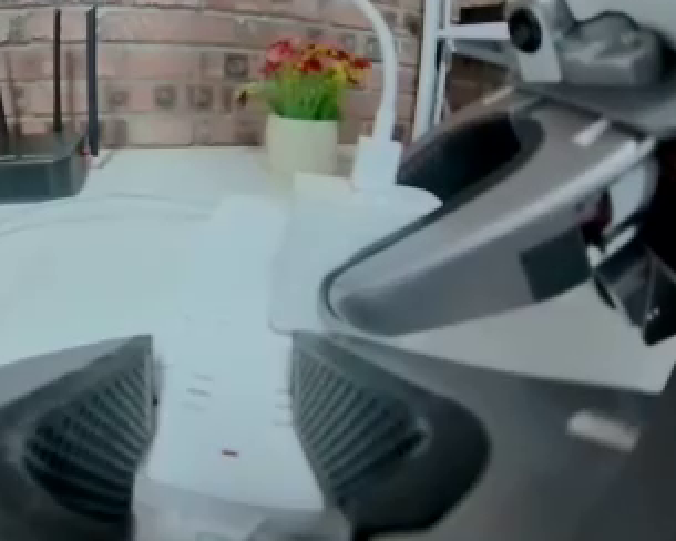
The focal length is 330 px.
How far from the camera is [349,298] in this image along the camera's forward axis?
0.10 meters

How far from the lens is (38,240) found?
0.608 ft

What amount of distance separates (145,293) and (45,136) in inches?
12.84

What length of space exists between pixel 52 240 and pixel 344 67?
367 millimetres

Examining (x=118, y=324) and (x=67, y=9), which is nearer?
(x=118, y=324)

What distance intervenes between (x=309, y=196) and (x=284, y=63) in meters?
0.33

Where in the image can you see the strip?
(229, 366)

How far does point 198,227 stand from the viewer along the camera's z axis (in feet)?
0.86

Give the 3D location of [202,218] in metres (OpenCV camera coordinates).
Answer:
(-0.118, -0.044, 0.281)

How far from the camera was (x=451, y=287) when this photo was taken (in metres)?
0.09

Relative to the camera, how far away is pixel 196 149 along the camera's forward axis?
0.49m

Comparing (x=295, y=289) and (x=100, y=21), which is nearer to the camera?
(x=295, y=289)

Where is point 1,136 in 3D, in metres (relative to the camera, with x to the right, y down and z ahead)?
(-0.428, -0.154, 0.259)

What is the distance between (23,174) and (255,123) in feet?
1.35

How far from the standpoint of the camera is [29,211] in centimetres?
21.2

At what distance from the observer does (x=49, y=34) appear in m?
0.28

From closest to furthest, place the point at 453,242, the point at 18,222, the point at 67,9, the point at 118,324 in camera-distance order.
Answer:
the point at 453,242, the point at 118,324, the point at 18,222, the point at 67,9

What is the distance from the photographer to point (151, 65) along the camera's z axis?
0.39 m
